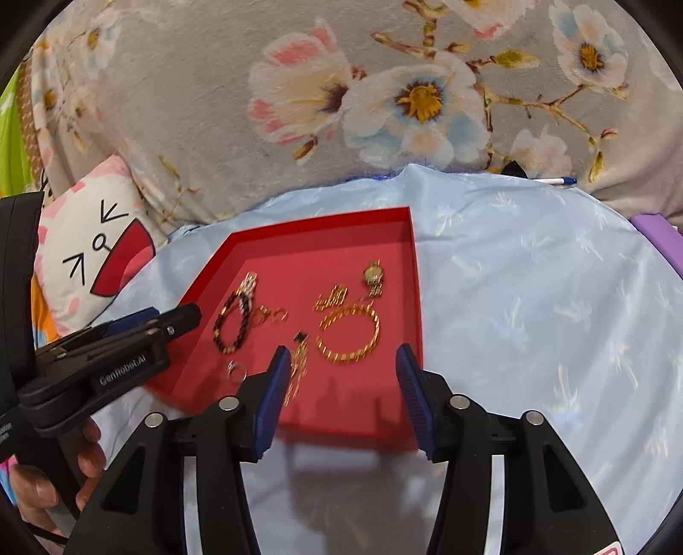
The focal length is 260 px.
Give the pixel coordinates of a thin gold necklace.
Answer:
(298, 369)

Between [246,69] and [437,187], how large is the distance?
1.094 feet

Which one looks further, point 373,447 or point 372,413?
point 372,413

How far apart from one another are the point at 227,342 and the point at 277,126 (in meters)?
0.328

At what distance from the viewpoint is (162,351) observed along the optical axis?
98 millimetres

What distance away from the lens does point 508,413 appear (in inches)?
5.65

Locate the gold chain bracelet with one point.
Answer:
(349, 335)

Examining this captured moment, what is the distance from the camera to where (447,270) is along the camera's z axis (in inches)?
10.15

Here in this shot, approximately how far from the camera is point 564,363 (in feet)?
0.497

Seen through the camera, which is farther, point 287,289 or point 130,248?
point 130,248

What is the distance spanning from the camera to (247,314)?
10.12 inches

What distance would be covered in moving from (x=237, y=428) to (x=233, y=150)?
0.459 m

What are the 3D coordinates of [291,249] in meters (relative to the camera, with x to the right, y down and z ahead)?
(-0.069, -0.049, 0.344)

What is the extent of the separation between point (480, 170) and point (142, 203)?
0.726 m

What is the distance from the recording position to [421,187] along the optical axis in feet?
1.103

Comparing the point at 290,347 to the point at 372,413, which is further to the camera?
the point at 290,347

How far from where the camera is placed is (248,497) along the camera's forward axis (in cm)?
13.5

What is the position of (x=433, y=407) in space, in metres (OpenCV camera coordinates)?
(0.029, 0.039, 0.076)

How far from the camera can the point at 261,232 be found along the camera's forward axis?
1.093 ft
